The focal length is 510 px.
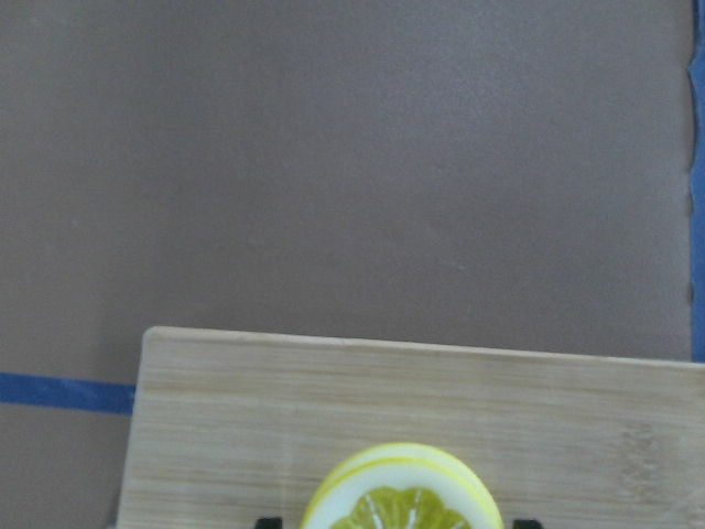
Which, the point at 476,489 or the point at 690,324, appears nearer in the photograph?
the point at 476,489

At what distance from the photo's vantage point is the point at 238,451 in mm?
158

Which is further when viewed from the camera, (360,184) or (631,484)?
(360,184)

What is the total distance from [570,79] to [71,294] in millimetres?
206

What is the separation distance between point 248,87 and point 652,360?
17.5cm

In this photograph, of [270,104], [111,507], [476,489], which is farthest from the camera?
[270,104]

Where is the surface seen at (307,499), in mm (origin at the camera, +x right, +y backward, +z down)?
(-14, -155, 72)

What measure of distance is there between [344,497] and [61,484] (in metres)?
0.106

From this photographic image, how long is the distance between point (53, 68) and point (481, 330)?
0.195 m

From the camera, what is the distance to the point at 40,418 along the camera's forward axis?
178mm

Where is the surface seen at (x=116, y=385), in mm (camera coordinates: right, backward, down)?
(-84, -180, 43)

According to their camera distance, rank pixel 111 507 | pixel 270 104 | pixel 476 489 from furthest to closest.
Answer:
pixel 270 104, pixel 111 507, pixel 476 489

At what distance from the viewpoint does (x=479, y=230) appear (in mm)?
189

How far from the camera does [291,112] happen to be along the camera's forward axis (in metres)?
0.198

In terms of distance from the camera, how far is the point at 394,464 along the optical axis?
0.452ft

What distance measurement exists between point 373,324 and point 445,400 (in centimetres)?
3.8

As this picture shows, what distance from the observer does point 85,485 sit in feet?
0.570

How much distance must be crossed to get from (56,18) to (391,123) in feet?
0.469

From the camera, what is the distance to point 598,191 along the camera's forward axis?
0.191 meters

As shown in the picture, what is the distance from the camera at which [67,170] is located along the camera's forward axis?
0.637ft

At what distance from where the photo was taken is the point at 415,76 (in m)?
0.200

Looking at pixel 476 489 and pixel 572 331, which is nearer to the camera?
pixel 476 489

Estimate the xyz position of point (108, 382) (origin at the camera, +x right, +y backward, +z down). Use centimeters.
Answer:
(-8.7, -18.0, 4.2)
